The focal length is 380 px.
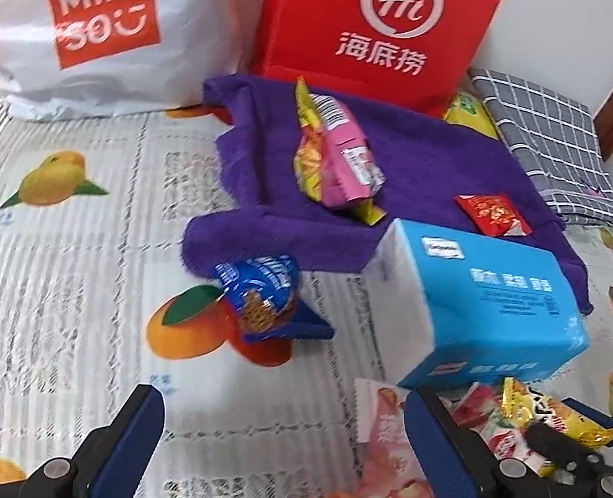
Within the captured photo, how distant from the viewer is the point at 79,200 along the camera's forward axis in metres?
0.238

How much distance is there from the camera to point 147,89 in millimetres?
305

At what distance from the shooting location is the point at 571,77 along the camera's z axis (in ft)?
1.693

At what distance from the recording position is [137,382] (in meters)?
0.172

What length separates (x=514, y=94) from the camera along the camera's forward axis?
476 millimetres

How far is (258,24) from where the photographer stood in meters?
0.395

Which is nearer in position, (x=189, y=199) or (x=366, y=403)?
(x=366, y=403)

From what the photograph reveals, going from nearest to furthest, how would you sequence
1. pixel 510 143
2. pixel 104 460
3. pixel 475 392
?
pixel 104 460 → pixel 475 392 → pixel 510 143

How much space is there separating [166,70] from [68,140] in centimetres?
10.5

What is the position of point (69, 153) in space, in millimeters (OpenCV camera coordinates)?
(-194, -85, 267)

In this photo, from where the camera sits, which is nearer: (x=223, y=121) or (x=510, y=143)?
(x=223, y=121)

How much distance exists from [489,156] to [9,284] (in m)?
0.493

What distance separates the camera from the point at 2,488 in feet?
0.173

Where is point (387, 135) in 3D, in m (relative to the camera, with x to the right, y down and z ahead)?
(0.090, -0.127, 0.403)

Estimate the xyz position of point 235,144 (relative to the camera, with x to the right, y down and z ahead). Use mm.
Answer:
(-52, -78, 274)

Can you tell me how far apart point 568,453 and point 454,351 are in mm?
94

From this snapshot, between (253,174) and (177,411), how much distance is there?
15.4cm

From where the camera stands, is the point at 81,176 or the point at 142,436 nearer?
the point at 142,436

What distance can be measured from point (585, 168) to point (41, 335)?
750 mm

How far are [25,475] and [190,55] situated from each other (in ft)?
1.077

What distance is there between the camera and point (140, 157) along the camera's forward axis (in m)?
0.283

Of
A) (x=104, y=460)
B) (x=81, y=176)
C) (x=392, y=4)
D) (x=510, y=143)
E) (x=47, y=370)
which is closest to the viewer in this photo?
(x=104, y=460)

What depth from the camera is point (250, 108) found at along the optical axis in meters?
0.314
